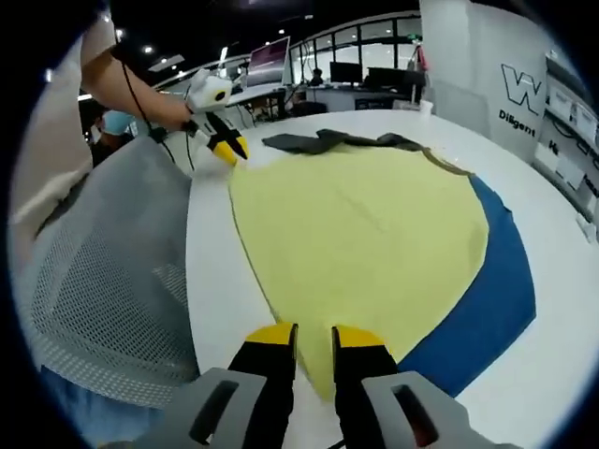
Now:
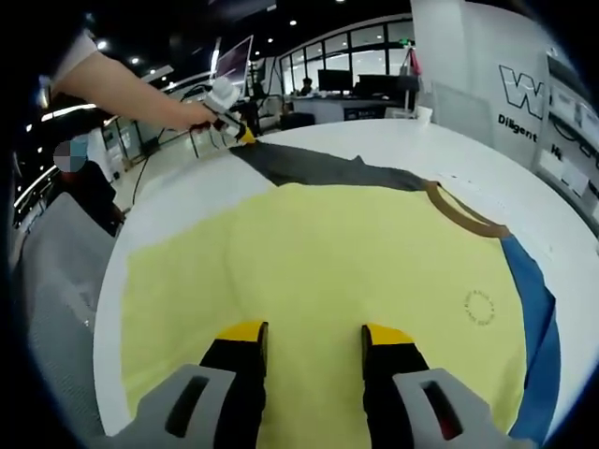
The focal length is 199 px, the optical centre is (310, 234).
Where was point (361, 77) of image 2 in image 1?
[370, 69]
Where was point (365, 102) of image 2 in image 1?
[375, 94]
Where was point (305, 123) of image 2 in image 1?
[319, 111]
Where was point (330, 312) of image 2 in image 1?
[380, 188]
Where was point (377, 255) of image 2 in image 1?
[397, 173]
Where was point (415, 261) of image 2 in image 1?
[416, 176]
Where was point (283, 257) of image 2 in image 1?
[349, 171]
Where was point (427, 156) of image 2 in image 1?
[425, 136]
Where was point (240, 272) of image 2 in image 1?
[327, 176]
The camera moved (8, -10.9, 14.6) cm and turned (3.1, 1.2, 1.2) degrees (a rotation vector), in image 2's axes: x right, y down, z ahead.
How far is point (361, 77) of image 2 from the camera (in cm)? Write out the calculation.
Match in image 1: (370, 69)
Lens distortion: too large to triangulate
Depth ≈ 273.4 cm
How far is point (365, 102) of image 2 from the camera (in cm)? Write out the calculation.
Match in image 1: (375, 94)
Lens distortion: too large to triangulate
Depth ≈ 176.8 cm
